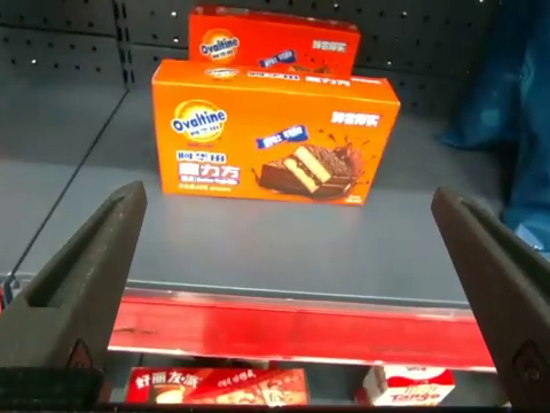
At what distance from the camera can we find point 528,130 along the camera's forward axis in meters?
0.333

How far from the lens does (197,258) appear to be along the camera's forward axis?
270 mm

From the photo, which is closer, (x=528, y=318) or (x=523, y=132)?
(x=528, y=318)

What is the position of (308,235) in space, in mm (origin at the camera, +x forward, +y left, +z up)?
(302, -27, -23)

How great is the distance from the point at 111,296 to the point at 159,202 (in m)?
0.219

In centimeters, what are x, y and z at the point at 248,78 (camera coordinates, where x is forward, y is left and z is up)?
(26.1, 1.9, 8.9)

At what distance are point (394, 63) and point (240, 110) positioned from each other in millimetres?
267

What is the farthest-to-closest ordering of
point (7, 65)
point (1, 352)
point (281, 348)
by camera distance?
point (7, 65) > point (281, 348) > point (1, 352)

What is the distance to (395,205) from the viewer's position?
347 mm

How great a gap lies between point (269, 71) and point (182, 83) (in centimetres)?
6.4

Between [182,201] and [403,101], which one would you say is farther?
[403,101]

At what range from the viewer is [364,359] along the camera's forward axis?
0.870 ft

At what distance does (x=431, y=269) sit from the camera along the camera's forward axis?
29.2 centimetres

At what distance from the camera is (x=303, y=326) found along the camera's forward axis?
25.6cm

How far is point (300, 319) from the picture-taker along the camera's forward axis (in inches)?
10.01

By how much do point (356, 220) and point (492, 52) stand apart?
254 millimetres

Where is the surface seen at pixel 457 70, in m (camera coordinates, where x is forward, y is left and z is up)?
(0.457, -0.220, 0.164)

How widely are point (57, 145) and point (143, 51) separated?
0.495ft

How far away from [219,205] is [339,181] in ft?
0.337

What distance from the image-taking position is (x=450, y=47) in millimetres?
438

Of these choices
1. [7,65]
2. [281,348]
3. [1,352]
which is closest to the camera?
[1,352]

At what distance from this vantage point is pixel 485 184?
392 mm

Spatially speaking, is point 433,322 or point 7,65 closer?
point 433,322
